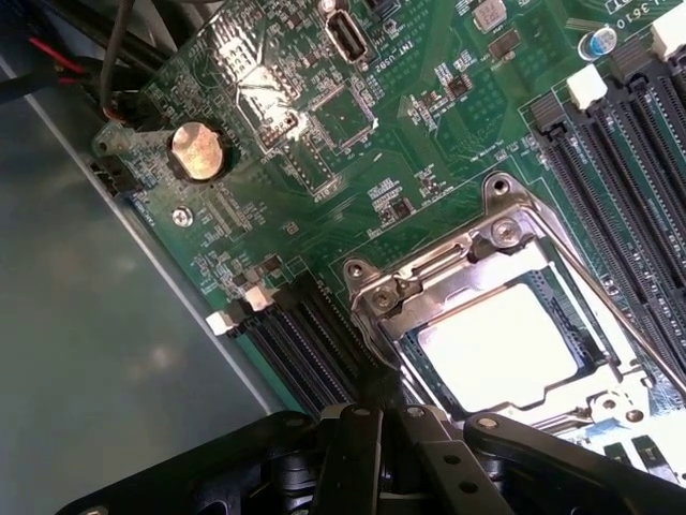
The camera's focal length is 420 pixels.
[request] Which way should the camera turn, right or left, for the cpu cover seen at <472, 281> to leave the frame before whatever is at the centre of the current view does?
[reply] left
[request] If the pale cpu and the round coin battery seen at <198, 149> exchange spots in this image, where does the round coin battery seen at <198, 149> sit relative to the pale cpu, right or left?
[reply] right
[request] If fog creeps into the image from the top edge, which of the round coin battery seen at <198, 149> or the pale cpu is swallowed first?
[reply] the round coin battery
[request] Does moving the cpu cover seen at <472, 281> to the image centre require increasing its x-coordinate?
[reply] no
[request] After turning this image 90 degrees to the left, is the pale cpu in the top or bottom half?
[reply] top
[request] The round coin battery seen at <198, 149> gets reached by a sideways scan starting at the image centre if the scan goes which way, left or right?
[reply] left
